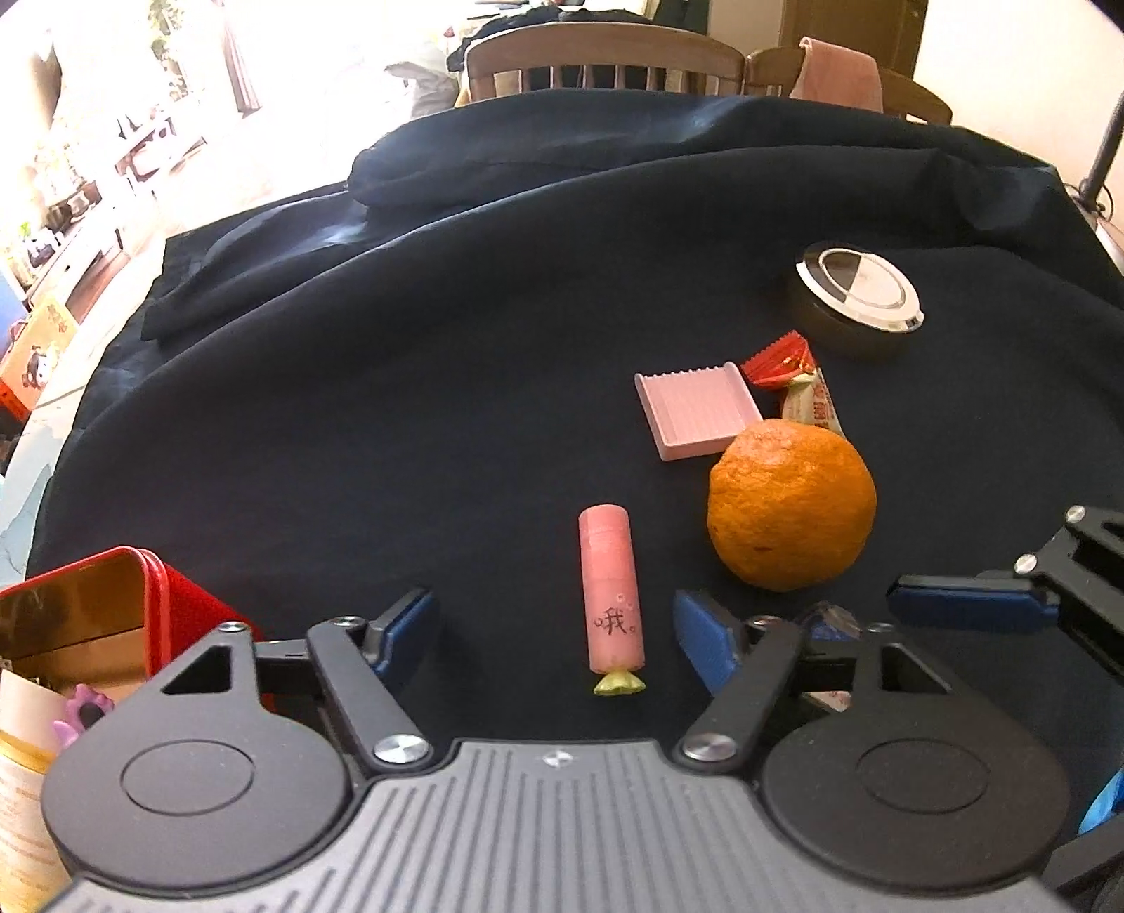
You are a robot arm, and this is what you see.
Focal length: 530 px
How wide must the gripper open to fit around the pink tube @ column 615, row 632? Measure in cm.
1.6 centimetres
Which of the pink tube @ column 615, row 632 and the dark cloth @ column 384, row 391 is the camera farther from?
The dark cloth
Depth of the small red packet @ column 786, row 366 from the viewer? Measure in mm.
193 millimetres
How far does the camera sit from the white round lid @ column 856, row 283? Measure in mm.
220 millimetres
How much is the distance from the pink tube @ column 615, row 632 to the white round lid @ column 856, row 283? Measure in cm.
20.6 centimetres
